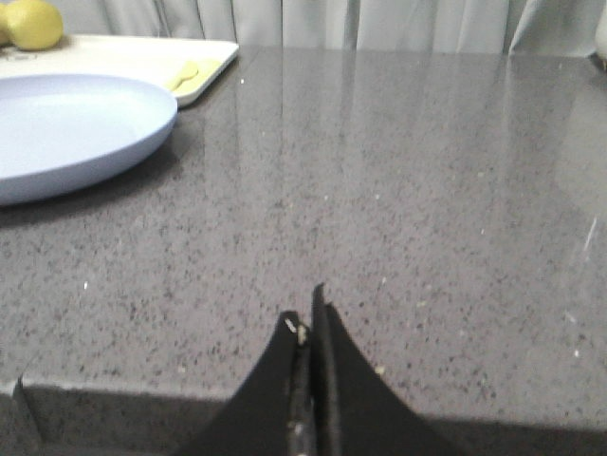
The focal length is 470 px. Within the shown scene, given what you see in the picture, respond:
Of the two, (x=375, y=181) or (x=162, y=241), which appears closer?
(x=162, y=241)

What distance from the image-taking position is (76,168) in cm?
27.5

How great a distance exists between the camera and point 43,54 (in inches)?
24.35

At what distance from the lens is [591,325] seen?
213mm

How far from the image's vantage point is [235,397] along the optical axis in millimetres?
77

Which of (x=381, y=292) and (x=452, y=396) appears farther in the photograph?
(x=381, y=292)

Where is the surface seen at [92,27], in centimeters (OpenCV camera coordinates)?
(-32.4, -29.5, 73.4)

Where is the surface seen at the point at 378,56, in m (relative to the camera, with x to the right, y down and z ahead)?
(0.113, -0.231, 0.677)

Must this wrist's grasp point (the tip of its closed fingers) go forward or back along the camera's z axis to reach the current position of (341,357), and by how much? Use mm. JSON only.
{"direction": "back", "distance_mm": 28}

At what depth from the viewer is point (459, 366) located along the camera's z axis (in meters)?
0.19

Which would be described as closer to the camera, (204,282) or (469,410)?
(469,410)

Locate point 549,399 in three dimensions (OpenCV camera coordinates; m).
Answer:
(0.094, 0.069, 0.178)

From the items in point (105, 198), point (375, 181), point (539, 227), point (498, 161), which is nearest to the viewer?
point (539, 227)

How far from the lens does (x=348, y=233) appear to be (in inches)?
10.81

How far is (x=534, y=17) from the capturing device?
67.9cm

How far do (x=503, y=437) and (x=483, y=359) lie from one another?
0.03 m

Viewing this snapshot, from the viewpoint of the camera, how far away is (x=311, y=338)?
0.10 m

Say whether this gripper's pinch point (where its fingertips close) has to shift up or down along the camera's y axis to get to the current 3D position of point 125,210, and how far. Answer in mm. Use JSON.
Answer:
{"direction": "up", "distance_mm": 36}

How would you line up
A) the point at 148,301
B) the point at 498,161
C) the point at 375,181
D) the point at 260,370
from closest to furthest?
the point at 260,370, the point at 148,301, the point at 375,181, the point at 498,161

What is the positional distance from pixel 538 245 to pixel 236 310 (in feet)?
0.57

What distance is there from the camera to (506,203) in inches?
12.15

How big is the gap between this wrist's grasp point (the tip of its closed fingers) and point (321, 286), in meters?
0.11

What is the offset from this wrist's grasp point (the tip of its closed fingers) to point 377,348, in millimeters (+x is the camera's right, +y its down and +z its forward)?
(29, 23, 82)

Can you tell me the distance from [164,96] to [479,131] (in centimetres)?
27.8

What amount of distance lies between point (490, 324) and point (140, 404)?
0.15 m

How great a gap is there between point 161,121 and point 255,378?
1.072 feet

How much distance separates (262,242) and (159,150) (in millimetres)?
158
